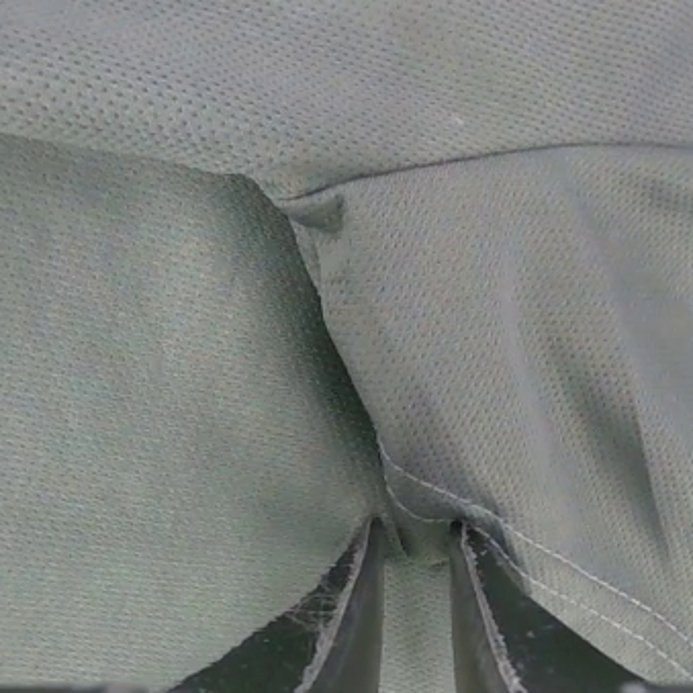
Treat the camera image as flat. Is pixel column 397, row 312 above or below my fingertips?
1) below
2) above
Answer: 2)
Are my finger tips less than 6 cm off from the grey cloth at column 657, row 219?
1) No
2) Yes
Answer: 1)
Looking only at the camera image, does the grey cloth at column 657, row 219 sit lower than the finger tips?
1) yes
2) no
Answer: 2)
